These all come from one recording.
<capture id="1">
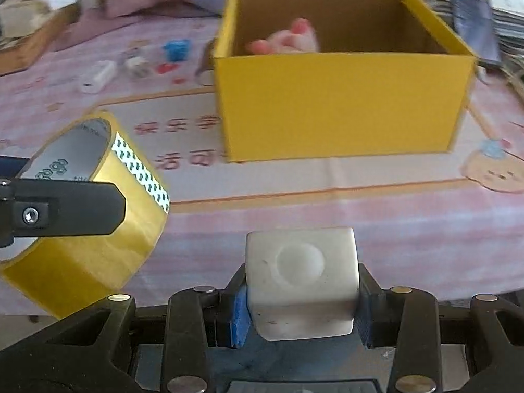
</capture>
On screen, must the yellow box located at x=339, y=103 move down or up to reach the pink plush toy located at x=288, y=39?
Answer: up
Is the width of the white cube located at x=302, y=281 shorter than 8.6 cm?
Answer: Yep.
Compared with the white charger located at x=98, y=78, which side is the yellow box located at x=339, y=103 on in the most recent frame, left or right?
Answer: right
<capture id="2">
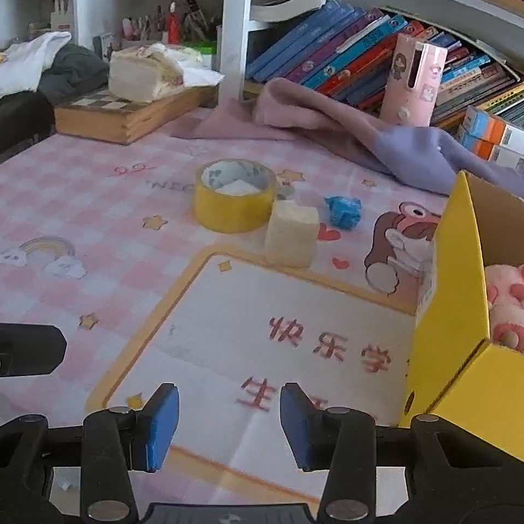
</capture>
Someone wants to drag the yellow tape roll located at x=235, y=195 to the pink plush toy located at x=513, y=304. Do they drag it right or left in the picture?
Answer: right
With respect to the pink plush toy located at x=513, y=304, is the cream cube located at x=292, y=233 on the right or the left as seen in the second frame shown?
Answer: left
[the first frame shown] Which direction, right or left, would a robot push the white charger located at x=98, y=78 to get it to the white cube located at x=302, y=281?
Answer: right
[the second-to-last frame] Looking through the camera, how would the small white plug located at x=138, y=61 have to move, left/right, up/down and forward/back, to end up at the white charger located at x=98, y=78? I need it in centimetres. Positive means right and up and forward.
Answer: (-5.5, -2.5, -2.0)
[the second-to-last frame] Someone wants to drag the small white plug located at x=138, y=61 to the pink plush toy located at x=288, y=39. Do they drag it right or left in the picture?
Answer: right
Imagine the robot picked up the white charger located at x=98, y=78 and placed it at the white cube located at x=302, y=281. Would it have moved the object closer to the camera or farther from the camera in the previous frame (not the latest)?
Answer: closer
